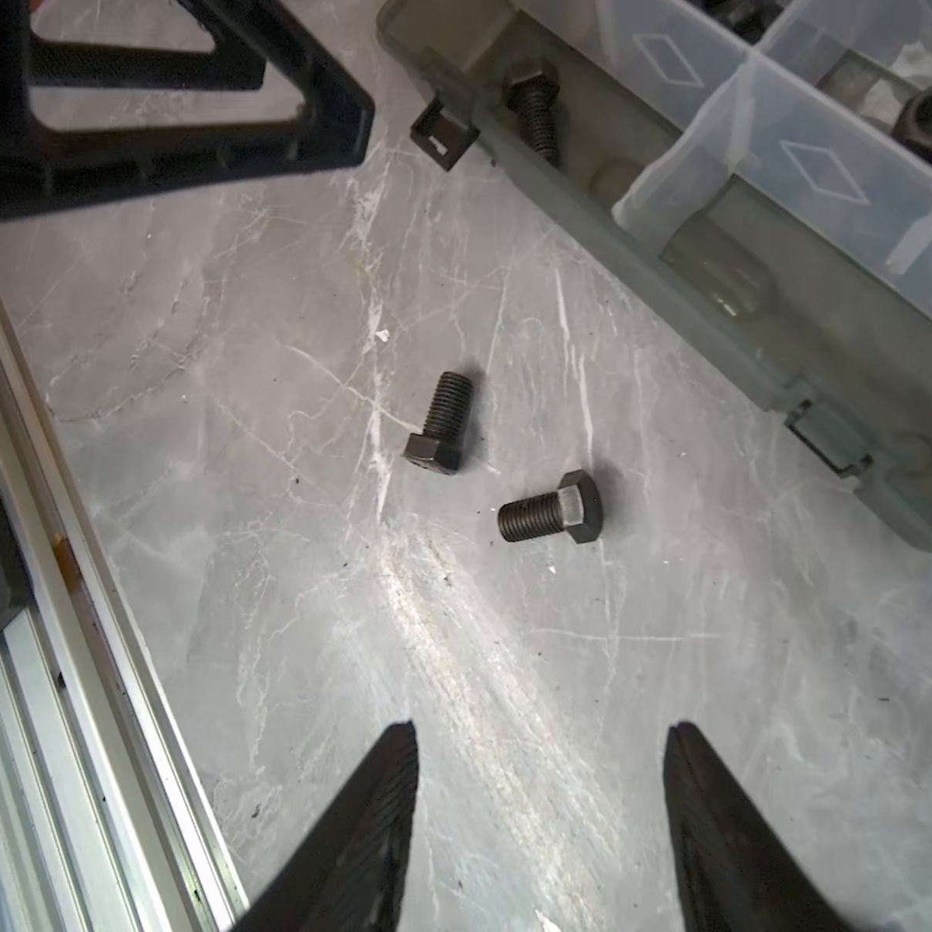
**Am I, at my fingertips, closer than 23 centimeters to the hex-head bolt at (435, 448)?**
Yes

